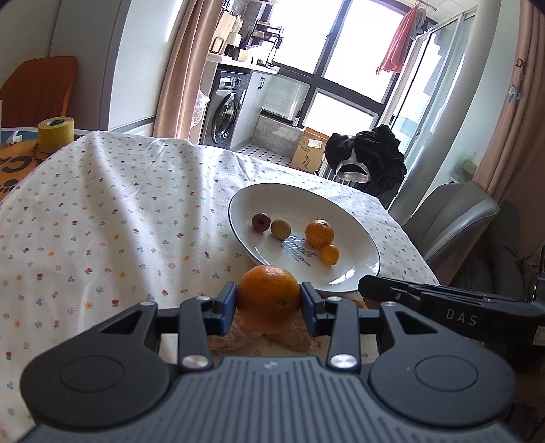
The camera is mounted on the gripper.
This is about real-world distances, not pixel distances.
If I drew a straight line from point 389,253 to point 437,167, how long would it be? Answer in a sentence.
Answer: That's roughly 105.2 cm.
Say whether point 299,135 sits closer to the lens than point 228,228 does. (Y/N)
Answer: N
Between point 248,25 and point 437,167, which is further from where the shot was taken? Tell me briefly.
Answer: Probably point 248,25.
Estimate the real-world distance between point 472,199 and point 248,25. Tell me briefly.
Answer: Straight line: 273.1 cm.
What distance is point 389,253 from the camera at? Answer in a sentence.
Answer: It's roughly 41.0 cm from the lens.
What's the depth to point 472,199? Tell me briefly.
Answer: 90.9 cm, roughly.
